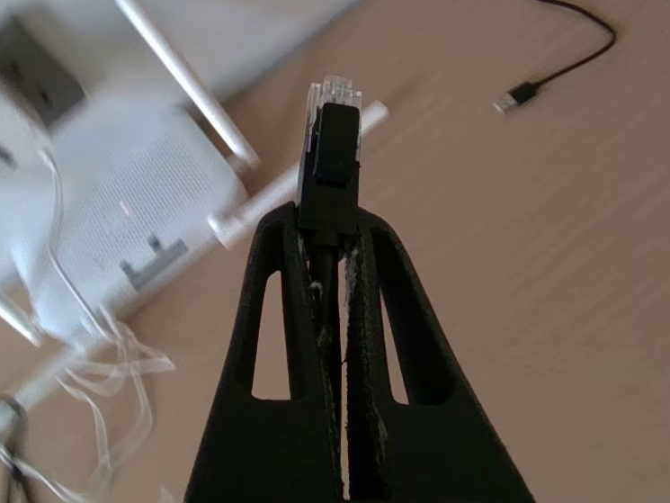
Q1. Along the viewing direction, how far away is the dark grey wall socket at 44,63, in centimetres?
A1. 41.0 centimetres

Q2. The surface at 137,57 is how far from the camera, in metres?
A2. 0.453 metres

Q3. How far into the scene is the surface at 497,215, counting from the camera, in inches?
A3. 17.5 inches

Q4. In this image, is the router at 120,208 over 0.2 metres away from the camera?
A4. yes

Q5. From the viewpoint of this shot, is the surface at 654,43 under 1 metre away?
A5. yes

